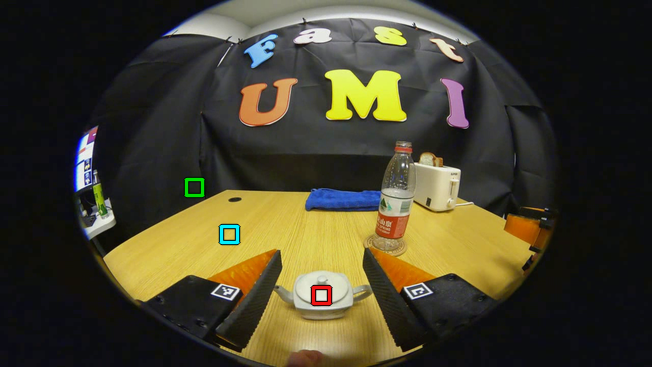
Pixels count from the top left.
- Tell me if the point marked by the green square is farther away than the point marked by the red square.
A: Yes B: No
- A
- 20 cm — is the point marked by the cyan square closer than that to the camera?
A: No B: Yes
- A
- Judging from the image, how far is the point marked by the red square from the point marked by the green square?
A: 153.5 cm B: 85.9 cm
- B
